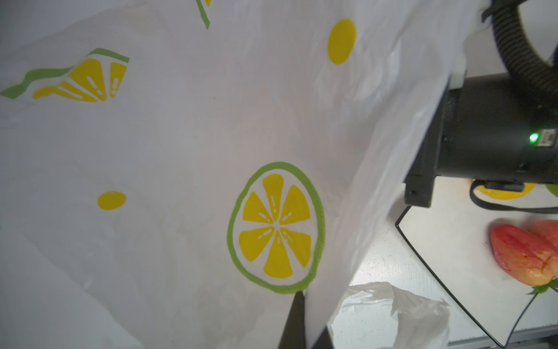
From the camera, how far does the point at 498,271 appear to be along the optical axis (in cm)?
28.2

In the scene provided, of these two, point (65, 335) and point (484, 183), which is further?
point (65, 335)

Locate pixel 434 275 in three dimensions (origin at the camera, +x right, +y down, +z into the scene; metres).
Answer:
(0.196, 0.117, 0.272)

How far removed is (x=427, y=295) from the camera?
275 millimetres

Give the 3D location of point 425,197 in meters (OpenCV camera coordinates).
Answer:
(0.075, 0.006, 0.112)

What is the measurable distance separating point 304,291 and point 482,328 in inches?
14.16

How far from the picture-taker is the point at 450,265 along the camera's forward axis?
276 millimetres

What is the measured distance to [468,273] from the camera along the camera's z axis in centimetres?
27.8

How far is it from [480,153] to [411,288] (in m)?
0.23

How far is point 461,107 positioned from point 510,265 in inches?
11.49

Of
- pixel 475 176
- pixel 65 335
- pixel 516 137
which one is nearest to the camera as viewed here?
pixel 516 137

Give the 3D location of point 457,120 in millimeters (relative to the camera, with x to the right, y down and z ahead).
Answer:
(89, -33, 106)

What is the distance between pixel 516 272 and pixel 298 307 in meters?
0.35

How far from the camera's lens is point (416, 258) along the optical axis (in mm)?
275

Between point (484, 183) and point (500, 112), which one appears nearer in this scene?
point (500, 112)

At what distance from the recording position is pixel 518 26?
0.09 meters

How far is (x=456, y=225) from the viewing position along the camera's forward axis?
27.8 centimetres

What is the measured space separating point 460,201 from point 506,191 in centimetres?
19.9

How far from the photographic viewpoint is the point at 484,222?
280 millimetres

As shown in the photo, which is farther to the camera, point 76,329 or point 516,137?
point 76,329

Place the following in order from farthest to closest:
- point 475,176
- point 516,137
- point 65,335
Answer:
point 65,335 > point 475,176 > point 516,137

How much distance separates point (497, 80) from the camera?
4.04 inches
